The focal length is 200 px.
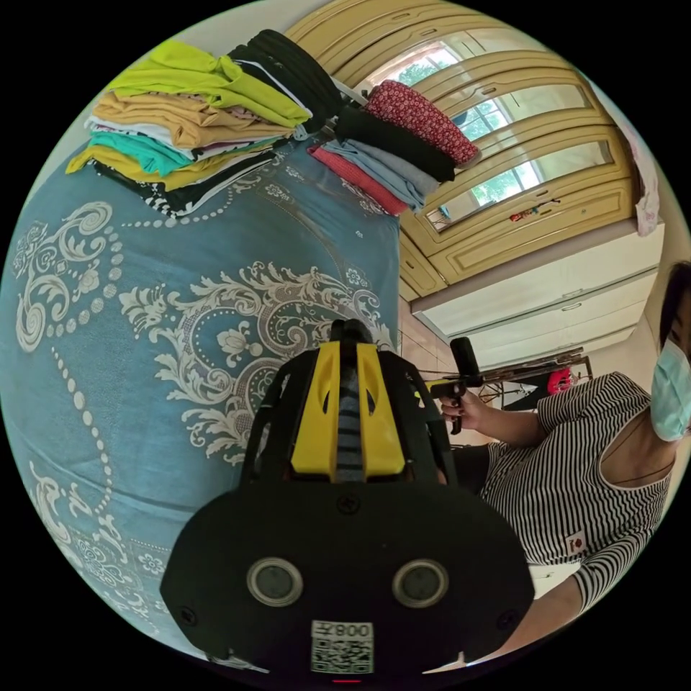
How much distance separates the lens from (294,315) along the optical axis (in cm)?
30.7

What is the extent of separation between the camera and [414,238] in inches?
43.95

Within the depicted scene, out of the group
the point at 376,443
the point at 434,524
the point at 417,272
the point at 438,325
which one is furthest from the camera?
the point at 438,325

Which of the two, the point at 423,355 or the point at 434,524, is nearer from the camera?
the point at 434,524

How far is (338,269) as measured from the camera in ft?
1.319

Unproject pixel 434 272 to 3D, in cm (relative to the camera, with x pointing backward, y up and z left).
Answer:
(-135.0, 58.1, -64.0)

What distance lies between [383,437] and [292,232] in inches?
15.58

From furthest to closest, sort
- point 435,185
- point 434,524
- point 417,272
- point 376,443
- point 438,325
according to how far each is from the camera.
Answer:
point 438,325, point 417,272, point 435,185, point 376,443, point 434,524

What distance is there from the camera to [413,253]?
123.0 cm

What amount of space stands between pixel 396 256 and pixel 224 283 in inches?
20.24

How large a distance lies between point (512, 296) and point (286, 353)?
173.6 cm

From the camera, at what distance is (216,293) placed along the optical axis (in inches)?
9.21

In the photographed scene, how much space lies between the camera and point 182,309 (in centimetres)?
20.1

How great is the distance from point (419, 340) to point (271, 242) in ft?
5.534

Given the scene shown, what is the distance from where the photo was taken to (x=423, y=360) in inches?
69.06

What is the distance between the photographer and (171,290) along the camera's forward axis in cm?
19.3

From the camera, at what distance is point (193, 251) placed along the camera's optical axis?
0.218 metres

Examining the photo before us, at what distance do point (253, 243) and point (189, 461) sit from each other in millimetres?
324

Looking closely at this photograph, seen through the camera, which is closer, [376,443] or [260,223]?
[376,443]

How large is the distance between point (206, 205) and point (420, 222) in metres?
1.132

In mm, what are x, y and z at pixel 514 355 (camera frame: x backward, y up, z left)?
(-2129, -50, -2194)

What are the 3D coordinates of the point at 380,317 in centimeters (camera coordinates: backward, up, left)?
(-44.6, 7.7, -7.3)

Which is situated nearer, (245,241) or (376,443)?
(376,443)
